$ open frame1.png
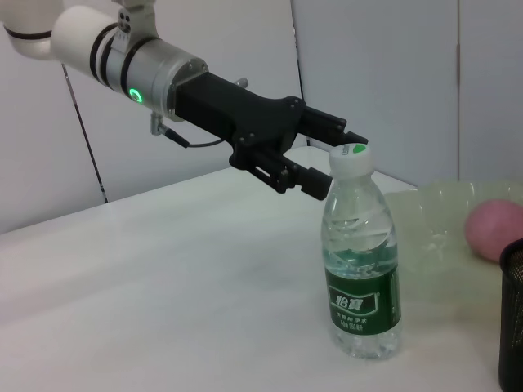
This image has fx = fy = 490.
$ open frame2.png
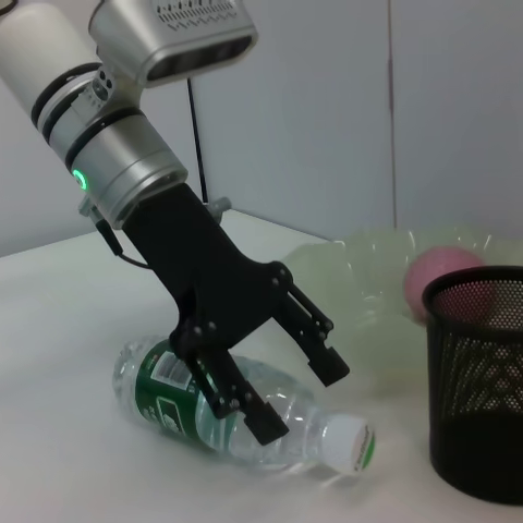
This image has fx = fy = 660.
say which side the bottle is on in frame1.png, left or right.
Right.
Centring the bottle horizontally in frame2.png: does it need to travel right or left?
Right.
